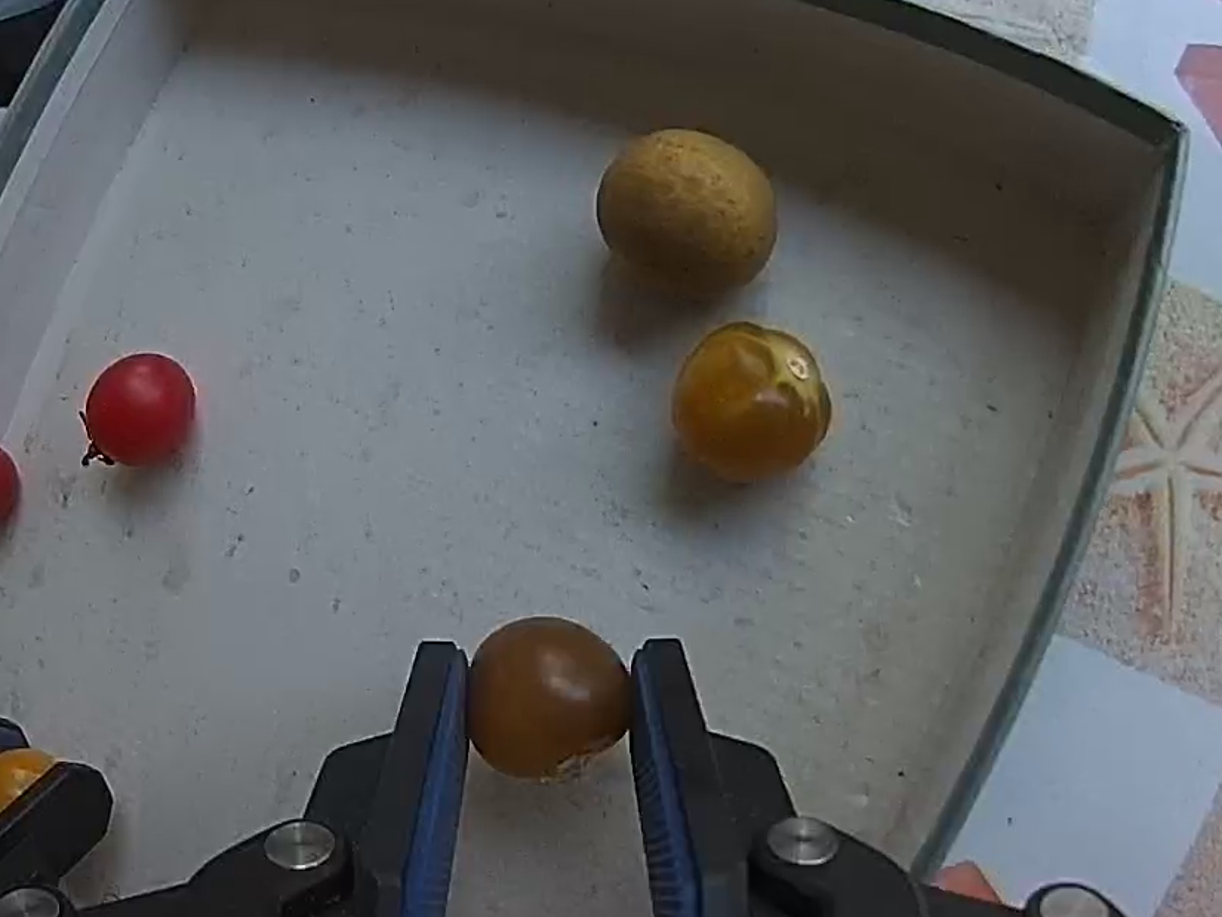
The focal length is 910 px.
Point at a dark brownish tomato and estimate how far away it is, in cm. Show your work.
Location: (548, 695)
Edge pixels: (549, 617), (549, 779)
Apparent span = 779 - 617 = 162 px
Physical span ≈ 2.2 cm
Depth = focal length * physical span / apparent span = 910 * 2.2 / 162 = 12.4 cm
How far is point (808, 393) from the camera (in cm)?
12.4
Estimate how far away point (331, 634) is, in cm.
15.7
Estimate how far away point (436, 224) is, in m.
0.164
